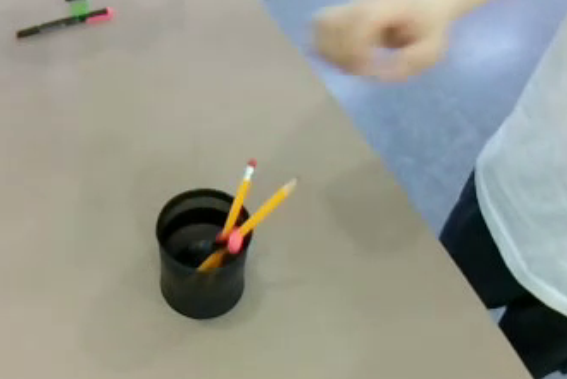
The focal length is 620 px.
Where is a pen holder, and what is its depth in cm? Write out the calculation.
Location: (192, 220)
Edge pixels: (203, 189), (203, 318)
Span in pixels = 318 - 189 = 129 px
Real span ≈ 12.0 cm
Distance = focal length · real span / span in pixels = 620 · 12.0 / 129 = 57.7 cm
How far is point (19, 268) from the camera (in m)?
0.595
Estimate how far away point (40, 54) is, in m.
0.735
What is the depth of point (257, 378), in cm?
56.9
